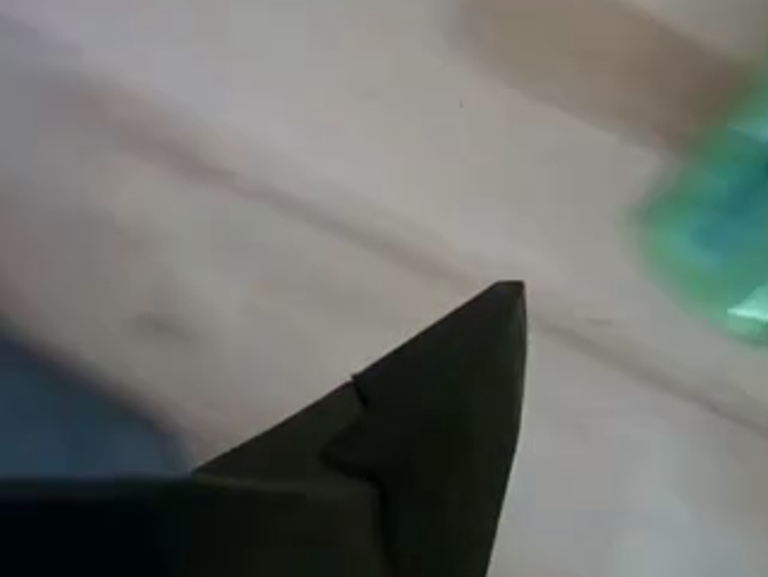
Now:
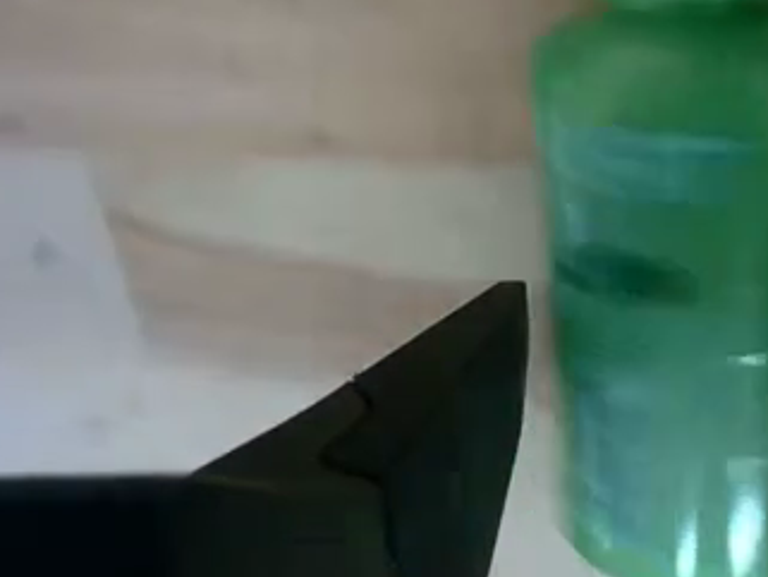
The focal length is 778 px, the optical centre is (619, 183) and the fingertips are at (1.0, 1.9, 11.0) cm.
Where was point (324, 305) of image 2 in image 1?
[615, 50]
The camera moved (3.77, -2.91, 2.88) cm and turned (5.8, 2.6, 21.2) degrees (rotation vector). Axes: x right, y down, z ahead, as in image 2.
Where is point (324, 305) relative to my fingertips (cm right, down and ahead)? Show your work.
In image 1: (615, 50)
Lens distortion: small
With the camera's turn undone = (615, 50) rotated by (-5.8, -2.6, -21.2) degrees = (548, 145)
Parallax in x = 548 − 324 = 224 px
Pixels from centre = 548 − 619 = -71 px
Depth = (focal length × move right − pixels from centre × move ahead) / parallax = (778 × 3.77 − (-71) × 2.88) / 224 = (2933.06 − (-204.48)) / 224 = 3137.54 / 224 = 14.0 cm
Right of the camera = (x − centre x) × depth / focal length = (324 − 619) × 14.0 / 778 = -5.3 cm
Down from the camera = (y − centre y) × depth / focal length = (305 − 183) × 14.0 / 778 = 2.2 cm
From the fingertips = (right, down, depth) − fingertips = (-5.3, 2.2, 14.0) − (1.0, 1.9, 11.0) = (-6.3, 0.3, 3.0) cm
Between the fingers? no
